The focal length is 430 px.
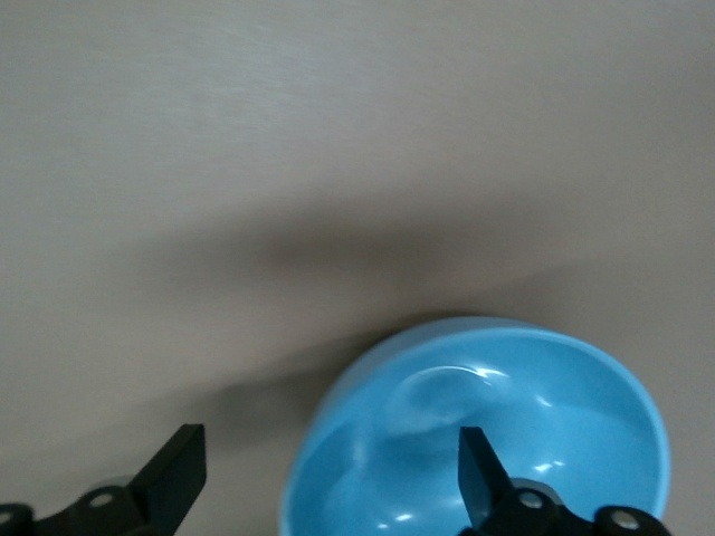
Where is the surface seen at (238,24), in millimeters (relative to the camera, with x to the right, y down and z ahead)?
(-42, -85, 147)

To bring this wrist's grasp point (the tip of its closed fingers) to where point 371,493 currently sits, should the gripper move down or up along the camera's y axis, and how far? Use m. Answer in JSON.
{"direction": "down", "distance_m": 0.031}

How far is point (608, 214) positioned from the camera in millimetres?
177

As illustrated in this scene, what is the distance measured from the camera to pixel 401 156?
16.3cm

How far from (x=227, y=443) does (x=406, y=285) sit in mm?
103

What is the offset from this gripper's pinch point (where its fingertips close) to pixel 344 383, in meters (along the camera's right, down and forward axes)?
(0.004, -0.020, 0.002)

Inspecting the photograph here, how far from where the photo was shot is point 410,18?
152 mm

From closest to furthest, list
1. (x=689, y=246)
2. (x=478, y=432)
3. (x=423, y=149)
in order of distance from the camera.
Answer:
1. (x=478, y=432)
2. (x=423, y=149)
3. (x=689, y=246)

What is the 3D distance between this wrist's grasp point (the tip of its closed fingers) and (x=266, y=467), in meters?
0.048

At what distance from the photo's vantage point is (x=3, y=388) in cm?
17.1

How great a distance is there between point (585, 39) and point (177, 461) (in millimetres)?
201

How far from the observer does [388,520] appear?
0.184 m

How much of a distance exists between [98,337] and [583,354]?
0.593 feet

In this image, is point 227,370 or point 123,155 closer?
point 123,155

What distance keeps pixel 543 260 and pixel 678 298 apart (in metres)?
0.068

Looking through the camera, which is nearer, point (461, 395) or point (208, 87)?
point (208, 87)

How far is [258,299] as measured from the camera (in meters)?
0.172

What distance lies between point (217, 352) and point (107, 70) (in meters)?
0.109

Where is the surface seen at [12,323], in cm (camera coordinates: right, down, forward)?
(-13.4, 1.9, 16.5)

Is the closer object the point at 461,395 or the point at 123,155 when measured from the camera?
the point at 123,155

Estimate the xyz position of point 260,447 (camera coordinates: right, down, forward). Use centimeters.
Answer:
(-4.4, 7.6, 18.8)

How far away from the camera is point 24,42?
0.468 ft

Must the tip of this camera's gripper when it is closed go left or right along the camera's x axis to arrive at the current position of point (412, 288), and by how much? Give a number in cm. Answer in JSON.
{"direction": "right", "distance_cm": 3.1}

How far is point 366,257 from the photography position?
17.2 centimetres

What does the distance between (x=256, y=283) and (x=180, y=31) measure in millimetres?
92

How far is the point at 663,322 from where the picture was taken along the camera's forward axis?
0.192 meters

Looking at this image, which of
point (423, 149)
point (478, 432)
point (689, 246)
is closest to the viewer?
point (478, 432)
